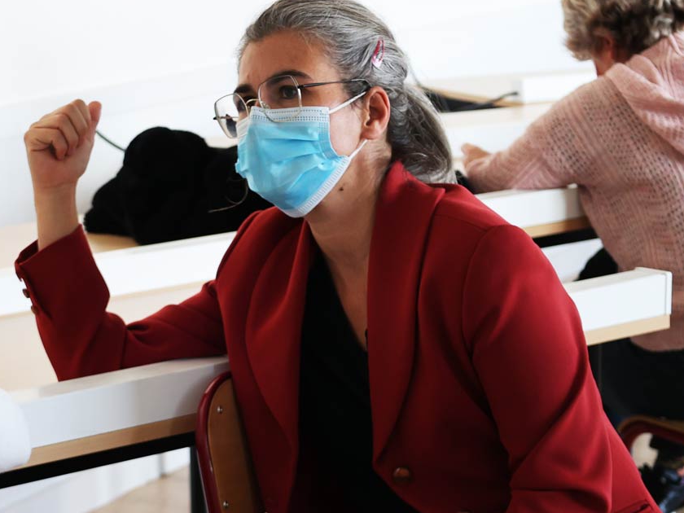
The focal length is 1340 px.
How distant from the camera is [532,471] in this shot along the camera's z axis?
127 cm

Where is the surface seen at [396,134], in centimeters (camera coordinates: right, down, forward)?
(6, -13, 149)

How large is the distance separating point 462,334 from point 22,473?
46 cm

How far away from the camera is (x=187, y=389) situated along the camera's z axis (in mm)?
1436

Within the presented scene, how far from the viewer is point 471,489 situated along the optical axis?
4.45ft

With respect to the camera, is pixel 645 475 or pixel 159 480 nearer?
pixel 645 475

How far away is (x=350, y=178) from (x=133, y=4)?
2.42 meters

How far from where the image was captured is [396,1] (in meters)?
5.02

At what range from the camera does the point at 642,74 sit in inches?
92.5

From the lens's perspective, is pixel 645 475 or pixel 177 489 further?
pixel 177 489

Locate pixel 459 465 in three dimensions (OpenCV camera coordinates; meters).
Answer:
(0.12, 0.21, 1.35)

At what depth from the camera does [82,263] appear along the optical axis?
1528mm

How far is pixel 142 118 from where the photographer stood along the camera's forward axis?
380 centimetres

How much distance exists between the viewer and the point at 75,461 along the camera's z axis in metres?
1.35

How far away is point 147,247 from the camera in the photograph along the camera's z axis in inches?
88.4

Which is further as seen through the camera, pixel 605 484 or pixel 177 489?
pixel 177 489

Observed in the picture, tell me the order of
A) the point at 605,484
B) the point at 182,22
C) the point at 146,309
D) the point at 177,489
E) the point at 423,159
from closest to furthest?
the point at 605,484 → the point at 423,159 → the point at 146,309 → the point at 177,489 → the point at 182,22

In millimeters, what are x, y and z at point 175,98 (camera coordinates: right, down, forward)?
(-482, -457, 3852)

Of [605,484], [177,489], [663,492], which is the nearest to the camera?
[605,484]

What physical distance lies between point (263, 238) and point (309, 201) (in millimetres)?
129

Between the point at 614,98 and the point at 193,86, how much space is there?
1.82 meters

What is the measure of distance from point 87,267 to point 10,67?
193 cm

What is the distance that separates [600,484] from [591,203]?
1.22 metres
